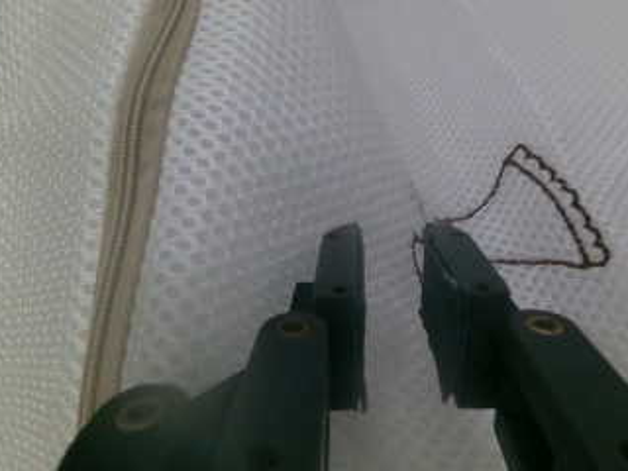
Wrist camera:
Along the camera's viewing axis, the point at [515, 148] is 16.7cm out.
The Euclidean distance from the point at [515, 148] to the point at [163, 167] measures 13.6cm.
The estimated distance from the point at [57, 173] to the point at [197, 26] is 5.5cm.
